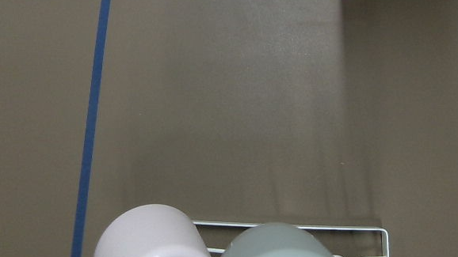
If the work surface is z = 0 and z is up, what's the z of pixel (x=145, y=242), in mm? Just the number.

151

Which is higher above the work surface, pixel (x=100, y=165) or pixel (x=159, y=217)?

pixel (x=159, y=217)

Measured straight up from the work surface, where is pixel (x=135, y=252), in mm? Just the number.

156

